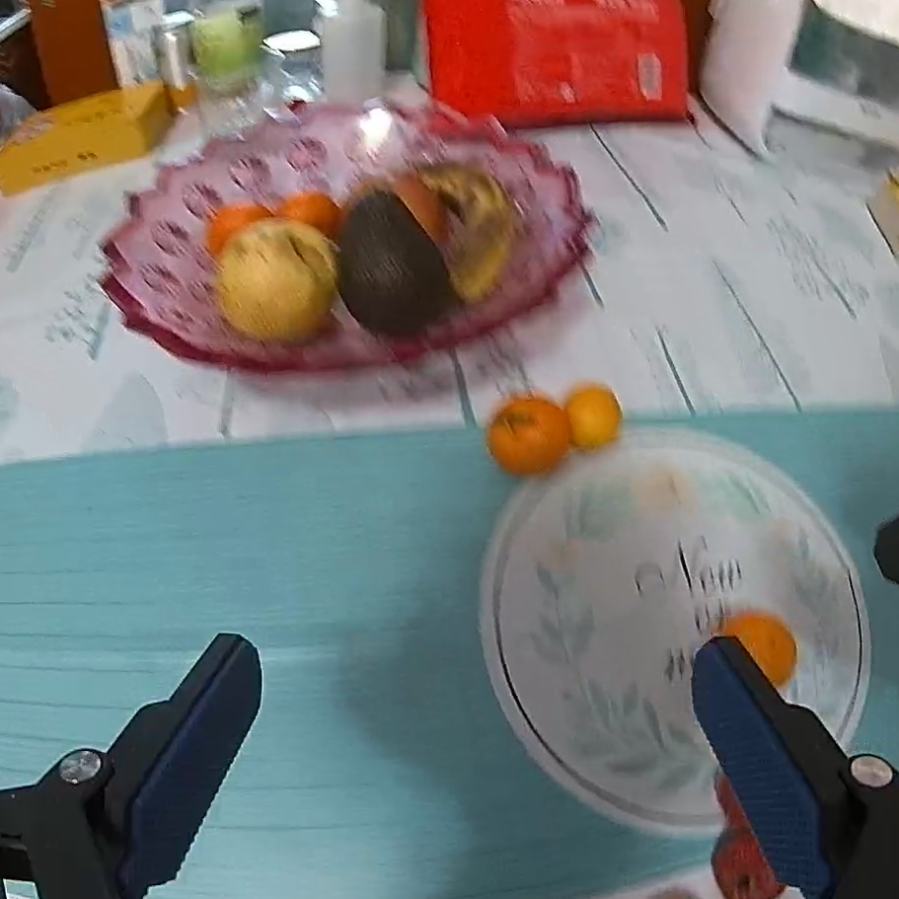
Which direction, right or left, must x grow across the image so that the white squeeze bottle near column 349, row 36 gets a larger x than the white appliance near column 798, row 81?
a. left b. right
a
Suppose the camera faces due south. Is the white squeeze bottle near column 349, row 36 on the east or west side of the white appliance near column 798, row 81?
a. east b. west
a
When rendering a z-buffer whose values increase with distance from the camera, which has the smaller value, the small orange near column 530, row 432 or the white squeeze bottle near column 349, row 36?
a. the small orange b. the white squeeze bottle
a
A vertical line starts at the photo's centre and slides sideways. To reach a side edge without ever crossing the pink tray near column 157, row 281, which way should it slide, left or right?
a. left b. right
b
